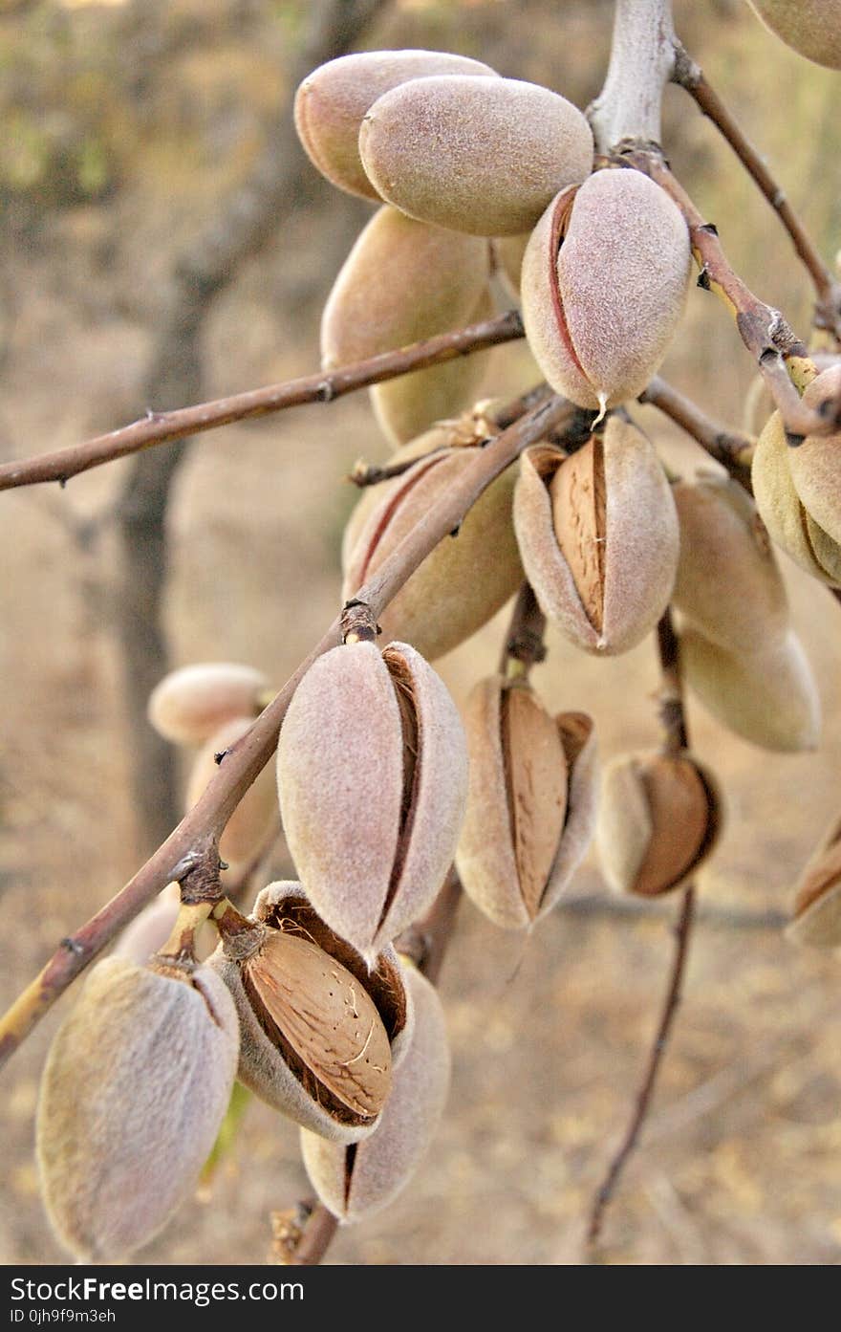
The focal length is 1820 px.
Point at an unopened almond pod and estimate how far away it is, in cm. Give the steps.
Position in the image: (373, 789)
Opposite edges: (373, 644), (373, 956)
Size in the image = 956 − 644 = 312 px
Real size ≈ 3.7 cm
Depth = focal length × real size / size in the image = 1820 × 3.7 / 312 = 21.6 cm
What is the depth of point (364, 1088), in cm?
22.6
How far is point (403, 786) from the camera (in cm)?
22.0
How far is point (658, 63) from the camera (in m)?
0.26
